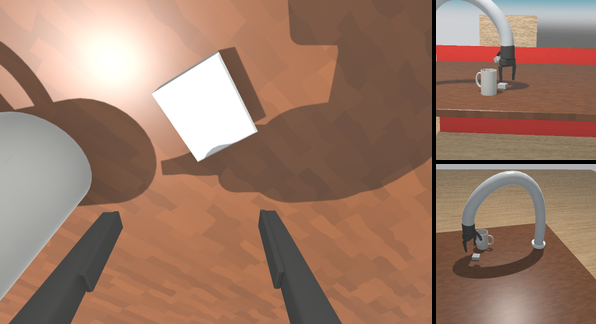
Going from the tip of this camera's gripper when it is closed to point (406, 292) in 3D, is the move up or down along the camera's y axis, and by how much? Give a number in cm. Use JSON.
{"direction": "down", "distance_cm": 9.9}

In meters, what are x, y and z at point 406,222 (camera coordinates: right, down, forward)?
(0.146, 0.047, 0.169)

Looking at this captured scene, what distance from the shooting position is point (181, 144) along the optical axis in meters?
0.133

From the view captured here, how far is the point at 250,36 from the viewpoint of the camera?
0.349ft

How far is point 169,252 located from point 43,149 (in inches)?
4.56

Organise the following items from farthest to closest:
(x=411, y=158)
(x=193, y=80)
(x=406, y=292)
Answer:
(x=406, y=292) → (x=411, y=158) → (x=193, y=80)

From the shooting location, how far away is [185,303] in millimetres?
214

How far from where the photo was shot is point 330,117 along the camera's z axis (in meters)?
0.127

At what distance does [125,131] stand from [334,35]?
0.120m

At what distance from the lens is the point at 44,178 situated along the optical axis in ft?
0.339

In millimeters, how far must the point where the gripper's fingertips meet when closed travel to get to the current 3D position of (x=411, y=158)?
145

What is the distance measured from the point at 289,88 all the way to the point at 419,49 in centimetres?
6.5

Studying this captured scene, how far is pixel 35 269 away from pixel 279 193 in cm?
20.9

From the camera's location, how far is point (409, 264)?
19.3 centimetres

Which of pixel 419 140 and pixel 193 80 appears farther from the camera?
pixel 419 140

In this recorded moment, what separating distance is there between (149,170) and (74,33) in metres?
0.080

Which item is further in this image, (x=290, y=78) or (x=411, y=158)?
(x=411, y=158)

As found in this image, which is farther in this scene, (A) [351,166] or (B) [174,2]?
(A) [351,166]

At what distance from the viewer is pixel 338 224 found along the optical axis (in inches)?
6.61

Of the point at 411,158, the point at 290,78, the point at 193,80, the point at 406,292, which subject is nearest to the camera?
the point at 193,80

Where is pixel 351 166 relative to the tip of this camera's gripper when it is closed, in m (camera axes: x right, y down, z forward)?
(0.100, -0.024, 0.040)

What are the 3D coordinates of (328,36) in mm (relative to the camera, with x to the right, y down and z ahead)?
(55, -61, 107)

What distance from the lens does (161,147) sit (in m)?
0.133

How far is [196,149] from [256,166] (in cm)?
4.8

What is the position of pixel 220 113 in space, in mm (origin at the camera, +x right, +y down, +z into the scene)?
(2, -22, 102)

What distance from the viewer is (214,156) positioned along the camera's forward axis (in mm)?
137
